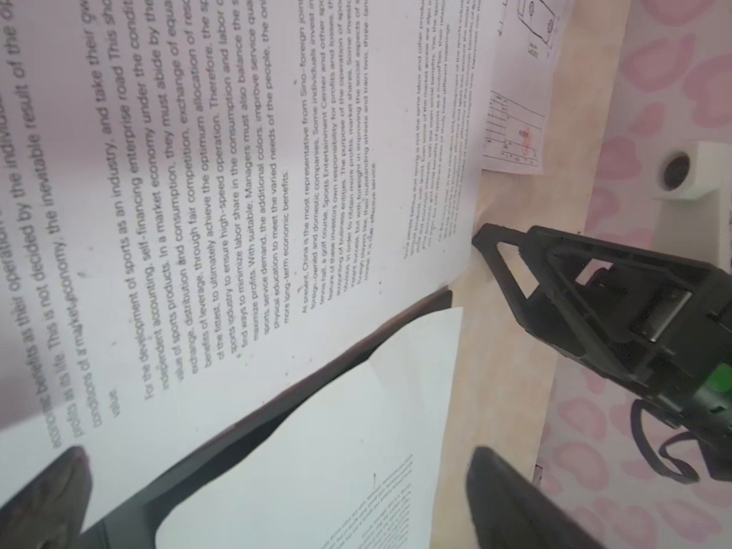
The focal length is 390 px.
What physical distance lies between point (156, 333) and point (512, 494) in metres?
0.100

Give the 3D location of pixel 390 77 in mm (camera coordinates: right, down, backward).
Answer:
(10, -84, -180)

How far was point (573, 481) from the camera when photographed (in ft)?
2.437

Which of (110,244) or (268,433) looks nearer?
(110,244)

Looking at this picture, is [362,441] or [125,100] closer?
[125,100]

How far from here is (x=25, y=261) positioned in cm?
8.1

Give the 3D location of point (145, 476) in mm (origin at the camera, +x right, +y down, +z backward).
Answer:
(-74, 64, -124)

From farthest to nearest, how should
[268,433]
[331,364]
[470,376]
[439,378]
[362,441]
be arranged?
[470,376] → [439,378] → [362,441] → [331,364] → [268,433]

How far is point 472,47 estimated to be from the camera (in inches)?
9.16

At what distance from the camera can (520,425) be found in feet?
1.806

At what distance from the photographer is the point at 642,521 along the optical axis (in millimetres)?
702

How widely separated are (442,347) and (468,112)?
143 millimetres

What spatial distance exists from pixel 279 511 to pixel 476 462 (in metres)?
0.122

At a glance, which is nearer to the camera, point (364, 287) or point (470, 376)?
point (364, 287)

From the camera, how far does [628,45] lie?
56.5 cm

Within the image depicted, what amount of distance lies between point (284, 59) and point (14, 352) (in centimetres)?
11.6

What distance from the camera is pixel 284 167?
140 mm

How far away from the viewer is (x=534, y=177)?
383mm

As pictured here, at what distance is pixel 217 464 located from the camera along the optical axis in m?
0.149

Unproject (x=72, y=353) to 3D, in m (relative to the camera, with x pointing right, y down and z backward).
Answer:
(-0.081, 0.021, -0.095)

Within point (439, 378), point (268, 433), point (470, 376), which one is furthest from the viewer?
point (470, 376)

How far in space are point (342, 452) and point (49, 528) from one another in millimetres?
163

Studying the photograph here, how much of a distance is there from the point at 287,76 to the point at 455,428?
31.3 cm
